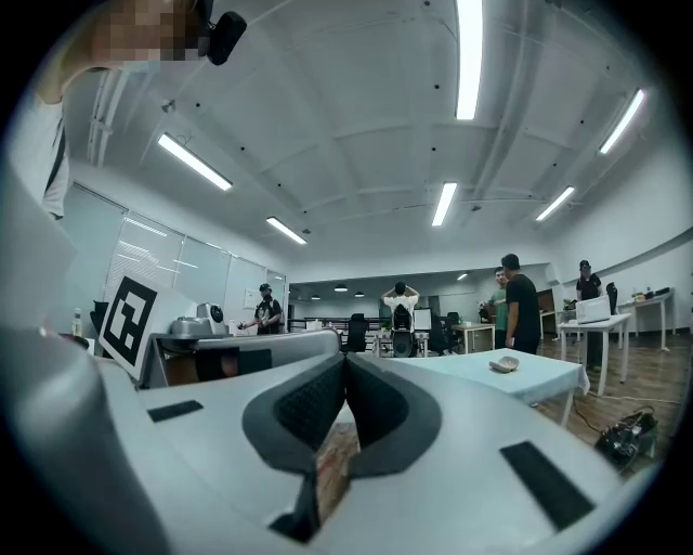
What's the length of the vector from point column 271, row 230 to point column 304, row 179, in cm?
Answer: About 194.6 centimeters apart.
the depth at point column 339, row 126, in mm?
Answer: Its depth is about 1923 millimeters.
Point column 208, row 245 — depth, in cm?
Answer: Roughly 271.4 centimeters.
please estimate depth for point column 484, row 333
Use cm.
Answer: Maybe 512.9 centimeters.
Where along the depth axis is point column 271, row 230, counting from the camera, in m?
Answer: The depth is 4.297 meters.
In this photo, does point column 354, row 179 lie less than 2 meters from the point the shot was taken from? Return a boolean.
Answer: false
